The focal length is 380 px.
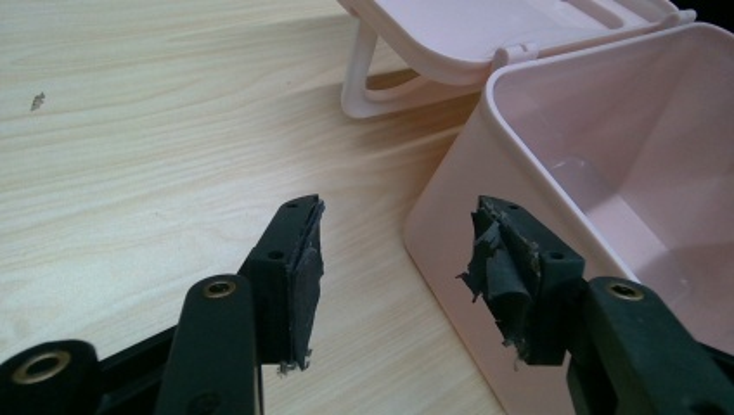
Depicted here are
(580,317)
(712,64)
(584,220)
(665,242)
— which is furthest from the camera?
(665,242)

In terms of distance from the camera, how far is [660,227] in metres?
0.300

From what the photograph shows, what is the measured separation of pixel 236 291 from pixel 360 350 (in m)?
0.158

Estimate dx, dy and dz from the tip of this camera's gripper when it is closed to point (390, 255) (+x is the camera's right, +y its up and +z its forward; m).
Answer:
(0.006, -0.024, 0.133)

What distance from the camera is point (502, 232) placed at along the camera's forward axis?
9.2 centimetres

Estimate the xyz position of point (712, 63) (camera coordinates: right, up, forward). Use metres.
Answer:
(0.224, 0.094, 0.243)

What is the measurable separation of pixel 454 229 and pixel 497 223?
10.2 centimetres

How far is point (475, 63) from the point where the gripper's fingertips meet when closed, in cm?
9.9

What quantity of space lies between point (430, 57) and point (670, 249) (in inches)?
10.59

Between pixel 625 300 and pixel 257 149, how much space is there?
0.783 feet

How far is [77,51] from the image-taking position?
0.271 meters

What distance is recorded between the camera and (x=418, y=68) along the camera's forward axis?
178mm

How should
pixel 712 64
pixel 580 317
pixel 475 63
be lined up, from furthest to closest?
pixel 712 64 → pixel 475 63 → pixel 580 317

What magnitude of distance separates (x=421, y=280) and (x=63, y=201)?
0.218 meters

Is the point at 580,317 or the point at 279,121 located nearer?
the point at 580,317

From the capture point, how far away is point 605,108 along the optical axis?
0.269m

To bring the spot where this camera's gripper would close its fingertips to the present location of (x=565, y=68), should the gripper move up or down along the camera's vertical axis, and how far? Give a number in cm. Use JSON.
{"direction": "up", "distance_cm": 7.6}

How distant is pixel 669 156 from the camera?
28.0 centimetres

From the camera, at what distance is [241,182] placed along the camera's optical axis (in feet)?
0.813

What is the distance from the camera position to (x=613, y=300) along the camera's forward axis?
0.068m

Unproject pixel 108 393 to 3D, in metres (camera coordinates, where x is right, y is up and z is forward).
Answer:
(-0.043, -0.031, 0.061)

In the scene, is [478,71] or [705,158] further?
[705,158]

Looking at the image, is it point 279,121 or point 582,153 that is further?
point 582,153

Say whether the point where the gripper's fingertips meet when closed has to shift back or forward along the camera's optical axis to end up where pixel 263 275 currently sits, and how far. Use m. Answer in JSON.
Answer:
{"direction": "back", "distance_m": 0.039}

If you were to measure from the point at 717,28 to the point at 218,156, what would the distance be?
329 millimetres

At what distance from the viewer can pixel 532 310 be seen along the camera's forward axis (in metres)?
0.078

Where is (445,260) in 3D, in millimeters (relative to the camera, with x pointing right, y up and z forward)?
(44, -30, 211)
